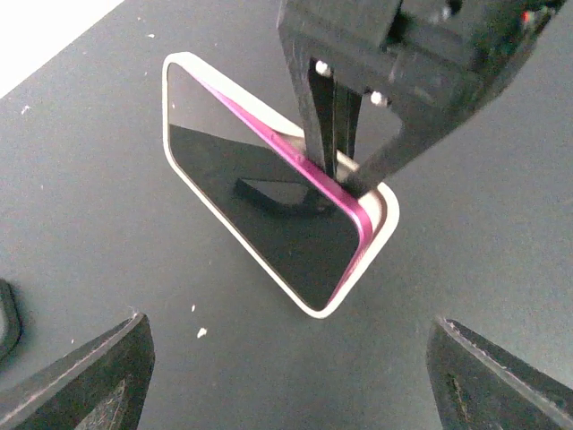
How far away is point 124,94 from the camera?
379 mm

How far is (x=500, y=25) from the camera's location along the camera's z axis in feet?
0.191

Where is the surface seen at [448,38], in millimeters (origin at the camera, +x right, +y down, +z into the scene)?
(30, -33, 65)

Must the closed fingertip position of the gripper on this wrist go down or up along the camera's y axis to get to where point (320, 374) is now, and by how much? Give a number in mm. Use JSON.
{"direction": "down", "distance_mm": 50}

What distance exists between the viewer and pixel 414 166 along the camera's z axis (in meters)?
0.232

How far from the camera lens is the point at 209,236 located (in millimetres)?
250

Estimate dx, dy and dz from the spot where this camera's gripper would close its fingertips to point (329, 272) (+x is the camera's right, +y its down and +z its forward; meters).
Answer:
(0.017, -0.009, 0.055)

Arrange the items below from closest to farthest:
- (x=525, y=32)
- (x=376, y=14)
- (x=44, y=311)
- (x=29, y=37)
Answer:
1. (x=525, y=32)
2. (x=376, y=14)
3. (x=44, y=311)
4. (x=29, y=37)

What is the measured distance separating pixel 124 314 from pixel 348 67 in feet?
0.710

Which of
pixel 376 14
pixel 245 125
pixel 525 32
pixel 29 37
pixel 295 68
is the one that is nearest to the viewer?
pixel 525 32

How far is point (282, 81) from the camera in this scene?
0.315 m

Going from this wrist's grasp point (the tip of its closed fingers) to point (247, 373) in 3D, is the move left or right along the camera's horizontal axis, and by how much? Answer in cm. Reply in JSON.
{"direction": "left", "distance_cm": 2.3}

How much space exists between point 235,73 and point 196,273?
0.678 ft

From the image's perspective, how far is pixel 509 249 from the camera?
189 millimetres

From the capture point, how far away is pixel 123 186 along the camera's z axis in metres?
0.303

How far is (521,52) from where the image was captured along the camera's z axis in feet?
0.224

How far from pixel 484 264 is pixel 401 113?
129mm

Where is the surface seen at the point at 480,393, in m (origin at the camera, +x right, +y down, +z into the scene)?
(0.039, 0.035, 0.070)

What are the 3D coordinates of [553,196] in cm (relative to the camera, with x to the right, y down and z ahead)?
(15.1, -1.2, 19.6)

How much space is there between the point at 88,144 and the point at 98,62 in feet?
0.498

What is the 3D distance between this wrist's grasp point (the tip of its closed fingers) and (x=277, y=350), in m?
0.110

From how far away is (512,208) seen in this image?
0.199 metres

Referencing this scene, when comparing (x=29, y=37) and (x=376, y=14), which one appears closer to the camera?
(x=376, y=14)

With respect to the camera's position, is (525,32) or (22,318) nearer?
(525,32)

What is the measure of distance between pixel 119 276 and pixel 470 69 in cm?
25.5

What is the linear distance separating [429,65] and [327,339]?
155 millimetres
